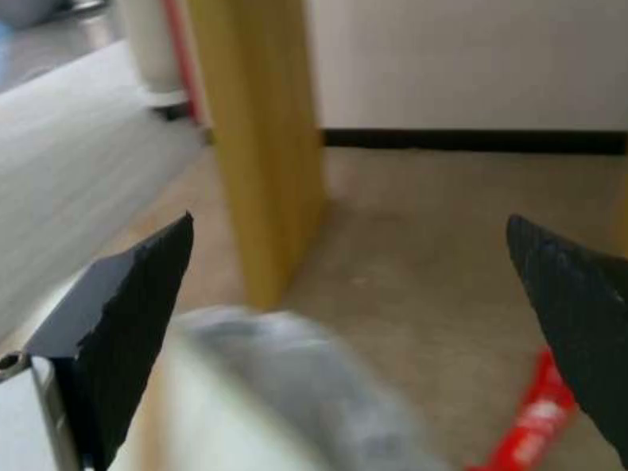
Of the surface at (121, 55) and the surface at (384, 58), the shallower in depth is the surface at (384, 58).
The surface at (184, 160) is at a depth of 144 centimetres.
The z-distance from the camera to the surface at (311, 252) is 94 centimetres.
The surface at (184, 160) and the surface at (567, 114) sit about 125 centimetres from each other.
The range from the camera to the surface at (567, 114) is 104 centimetres.
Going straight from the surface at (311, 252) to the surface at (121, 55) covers 256 centimetres.
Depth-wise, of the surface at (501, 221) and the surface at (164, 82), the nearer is the surface at (501, 221).
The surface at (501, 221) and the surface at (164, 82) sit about 147 centimetres from each other.
